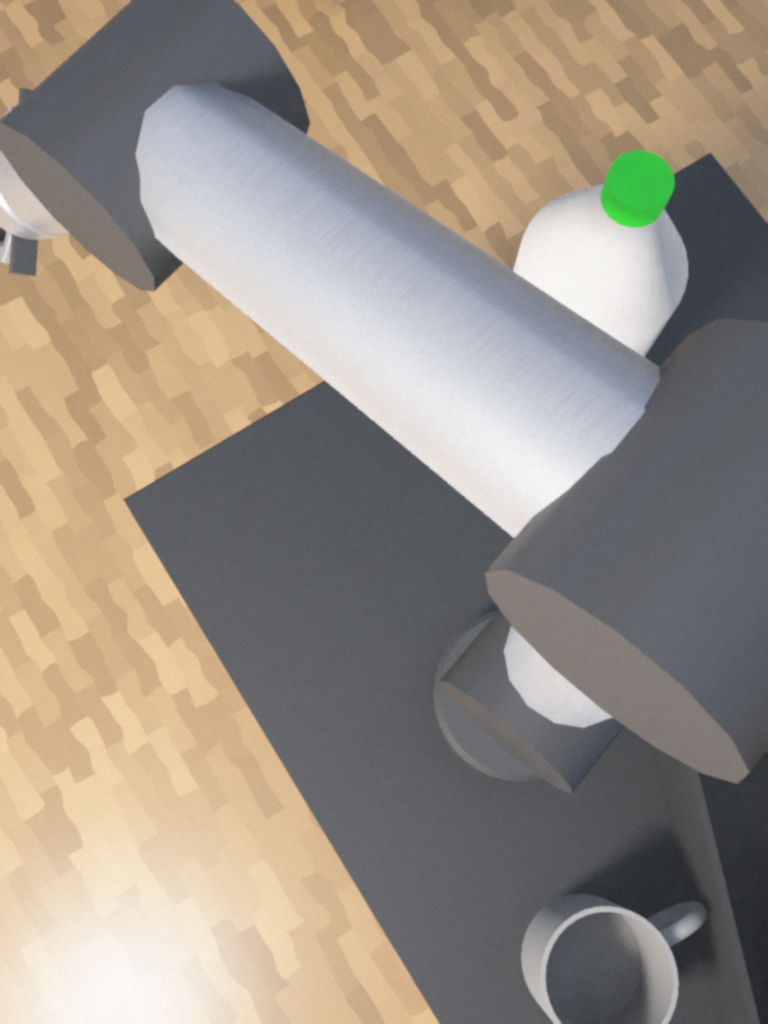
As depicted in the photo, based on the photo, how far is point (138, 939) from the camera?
127.3 cm

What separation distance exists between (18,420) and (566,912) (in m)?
1.054

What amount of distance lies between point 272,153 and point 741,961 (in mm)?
521

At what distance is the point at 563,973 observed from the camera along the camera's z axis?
684 mm

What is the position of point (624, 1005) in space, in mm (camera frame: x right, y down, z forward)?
(152, 313, 680)

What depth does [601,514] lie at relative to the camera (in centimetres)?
26.6

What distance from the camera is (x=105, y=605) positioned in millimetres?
1372

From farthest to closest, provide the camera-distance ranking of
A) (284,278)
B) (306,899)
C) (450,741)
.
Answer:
(306,899) > (450,741) > (284,278)

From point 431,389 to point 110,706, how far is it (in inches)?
44.16

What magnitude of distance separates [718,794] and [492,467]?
1.626ft

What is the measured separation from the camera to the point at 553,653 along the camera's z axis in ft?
1.023

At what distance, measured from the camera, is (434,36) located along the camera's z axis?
62.64 inches

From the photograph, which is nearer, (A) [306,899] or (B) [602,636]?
(B) [602,636]

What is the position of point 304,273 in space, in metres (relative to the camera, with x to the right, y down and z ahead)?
(-0.025, -0.076, 0.344)

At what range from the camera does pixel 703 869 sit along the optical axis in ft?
2.143

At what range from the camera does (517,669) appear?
18.75 inches

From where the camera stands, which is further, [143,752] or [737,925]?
[143,752]

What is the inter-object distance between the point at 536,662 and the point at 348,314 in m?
0.170

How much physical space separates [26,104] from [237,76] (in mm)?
79

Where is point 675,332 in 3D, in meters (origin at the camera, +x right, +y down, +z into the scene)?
(0.217, -0.134, 0.800)

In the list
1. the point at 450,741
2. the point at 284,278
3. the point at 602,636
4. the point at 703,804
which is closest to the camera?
the point at 602,636

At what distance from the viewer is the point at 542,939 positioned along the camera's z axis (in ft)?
2.093

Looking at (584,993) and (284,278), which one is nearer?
(284,278)
